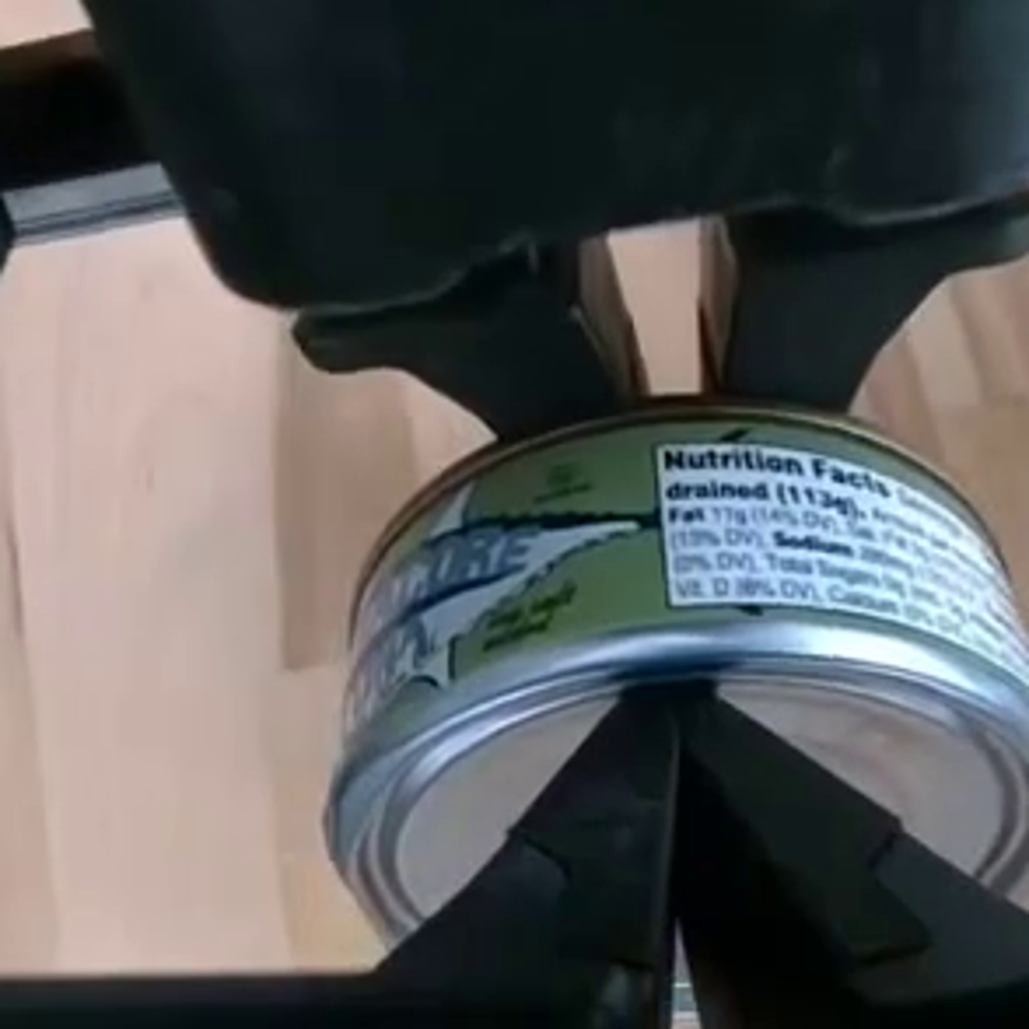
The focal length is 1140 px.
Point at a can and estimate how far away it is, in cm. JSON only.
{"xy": [712, 540], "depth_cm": 10.9}
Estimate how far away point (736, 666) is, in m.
0.103
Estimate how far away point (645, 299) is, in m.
0.216
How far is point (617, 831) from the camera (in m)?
0.075
